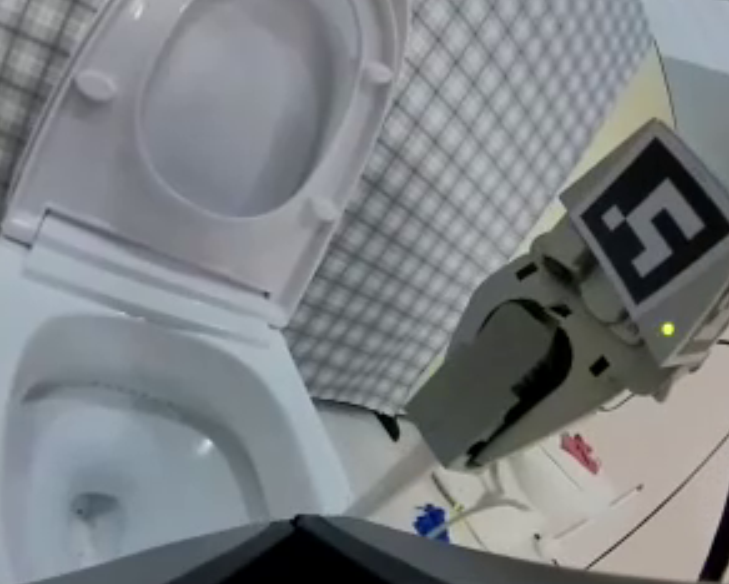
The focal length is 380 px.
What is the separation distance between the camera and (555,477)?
1.067 metres

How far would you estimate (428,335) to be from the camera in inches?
50.44

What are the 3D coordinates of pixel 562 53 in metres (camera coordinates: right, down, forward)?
(0.569, -0.651, 0.946)

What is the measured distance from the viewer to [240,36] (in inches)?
15.50

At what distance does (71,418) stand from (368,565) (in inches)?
16.82

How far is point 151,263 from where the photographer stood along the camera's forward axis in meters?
0.383

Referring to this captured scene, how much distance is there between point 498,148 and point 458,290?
0.449 meters

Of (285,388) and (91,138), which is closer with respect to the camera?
(91,138)

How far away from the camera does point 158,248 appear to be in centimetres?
39.0

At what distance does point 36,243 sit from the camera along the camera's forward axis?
283mm

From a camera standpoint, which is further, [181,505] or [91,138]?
[181,505]

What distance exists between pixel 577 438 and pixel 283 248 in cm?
117.6

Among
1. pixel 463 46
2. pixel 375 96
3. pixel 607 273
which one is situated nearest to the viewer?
pixel 607 273

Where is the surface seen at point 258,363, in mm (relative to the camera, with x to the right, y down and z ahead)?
(-123, 84, 426)

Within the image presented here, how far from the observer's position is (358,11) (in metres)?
0.405

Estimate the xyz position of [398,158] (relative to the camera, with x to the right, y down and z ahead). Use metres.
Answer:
(0.081, -0.299, 0.845)

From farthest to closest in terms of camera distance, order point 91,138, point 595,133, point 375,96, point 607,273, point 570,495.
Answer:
1. point 595,133
2. point 570,495
3. point 375,96
4. point 91,138
5. point 607,273

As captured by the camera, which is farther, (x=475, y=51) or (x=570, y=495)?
(x=570, y=495)

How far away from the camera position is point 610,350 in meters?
0.184

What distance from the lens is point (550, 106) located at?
1.018m

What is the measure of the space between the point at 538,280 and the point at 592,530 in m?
1.750

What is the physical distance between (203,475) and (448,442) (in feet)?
1.135

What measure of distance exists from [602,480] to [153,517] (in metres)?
1.268
